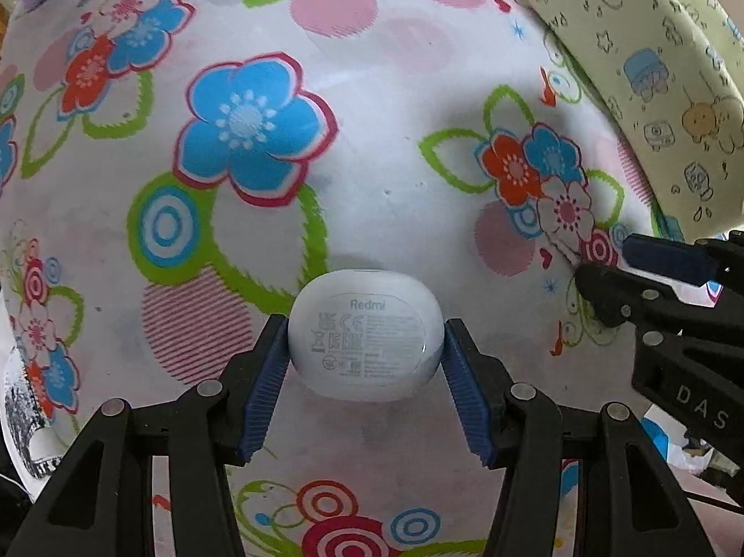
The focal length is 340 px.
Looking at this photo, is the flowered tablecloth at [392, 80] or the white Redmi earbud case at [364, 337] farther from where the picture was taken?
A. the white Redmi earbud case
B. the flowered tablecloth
B.
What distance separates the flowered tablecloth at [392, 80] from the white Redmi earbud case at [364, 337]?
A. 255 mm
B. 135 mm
B.
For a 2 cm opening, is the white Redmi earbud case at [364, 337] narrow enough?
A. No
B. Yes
A.
